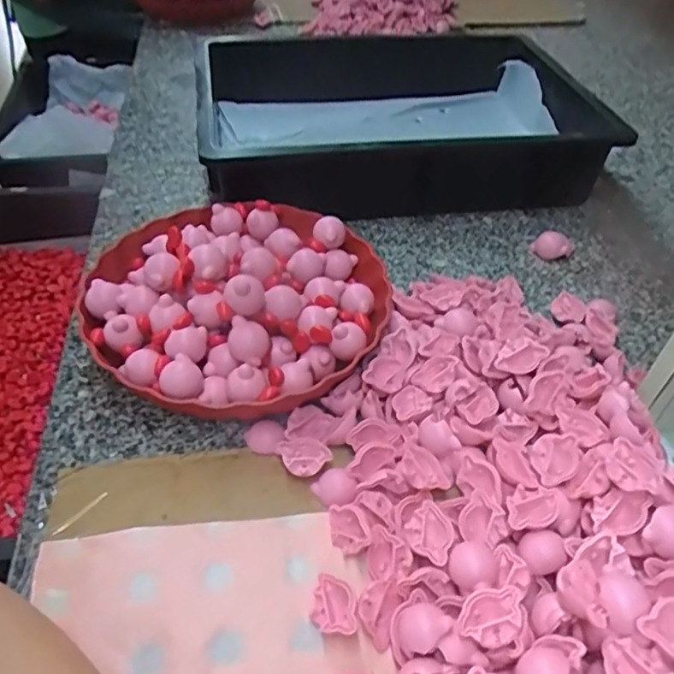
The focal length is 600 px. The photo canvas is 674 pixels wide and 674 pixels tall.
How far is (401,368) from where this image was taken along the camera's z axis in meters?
0.443

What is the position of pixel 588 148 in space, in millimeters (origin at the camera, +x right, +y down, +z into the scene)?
(252, -189, 597)

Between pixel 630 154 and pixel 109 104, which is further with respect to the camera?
pixel 109 104

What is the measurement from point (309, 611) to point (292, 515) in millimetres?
63

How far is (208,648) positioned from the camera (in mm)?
322

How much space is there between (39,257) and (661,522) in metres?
0.851

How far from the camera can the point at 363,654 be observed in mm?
326

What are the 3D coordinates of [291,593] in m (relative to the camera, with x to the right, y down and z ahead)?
(-0.027, 0.150, 0.350)

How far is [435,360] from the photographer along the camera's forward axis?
0.442m

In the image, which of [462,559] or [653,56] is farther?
[653,56]

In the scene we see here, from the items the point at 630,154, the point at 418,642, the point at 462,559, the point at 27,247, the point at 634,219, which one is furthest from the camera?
the point at 27,247

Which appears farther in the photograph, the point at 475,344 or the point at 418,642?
the point at 475,344

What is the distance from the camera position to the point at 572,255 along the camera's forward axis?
0.599 metres

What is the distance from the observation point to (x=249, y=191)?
58.5cm

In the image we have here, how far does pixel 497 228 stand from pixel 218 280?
1.064ft

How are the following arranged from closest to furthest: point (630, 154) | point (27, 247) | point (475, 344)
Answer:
1. point (475, 344)
2. point (630, 154)
3. point (27, 247)

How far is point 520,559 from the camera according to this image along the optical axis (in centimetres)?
33.8

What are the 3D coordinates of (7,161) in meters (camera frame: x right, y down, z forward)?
(-0.514, -0.274, 0.931)

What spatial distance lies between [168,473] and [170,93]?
1.939 ft

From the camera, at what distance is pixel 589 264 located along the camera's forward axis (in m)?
0.594

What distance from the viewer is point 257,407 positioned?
403 mm

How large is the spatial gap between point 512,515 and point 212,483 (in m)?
0.193
